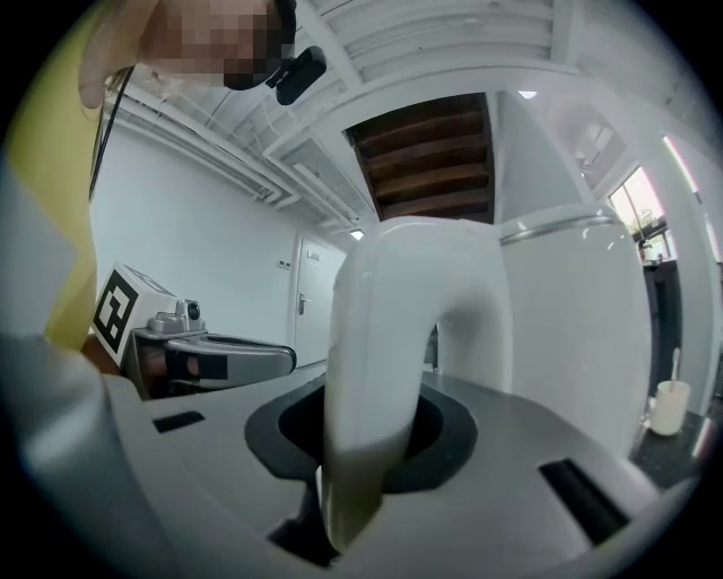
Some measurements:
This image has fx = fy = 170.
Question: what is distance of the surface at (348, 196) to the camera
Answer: Roughly 2.36 metres.

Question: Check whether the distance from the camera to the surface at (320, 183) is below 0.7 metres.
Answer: Nope

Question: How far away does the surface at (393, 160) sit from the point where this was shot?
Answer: 1.41 metres.

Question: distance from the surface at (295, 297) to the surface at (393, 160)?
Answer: Looks like 2.12 metres.

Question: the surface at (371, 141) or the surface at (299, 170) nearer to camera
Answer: The surface at (371, 141) is in front.

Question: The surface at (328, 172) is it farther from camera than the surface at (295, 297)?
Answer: Nope

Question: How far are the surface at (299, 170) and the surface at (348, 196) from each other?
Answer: roughly 0.92 metres

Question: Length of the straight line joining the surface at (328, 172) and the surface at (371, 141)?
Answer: My estimate is 0.79 metres.

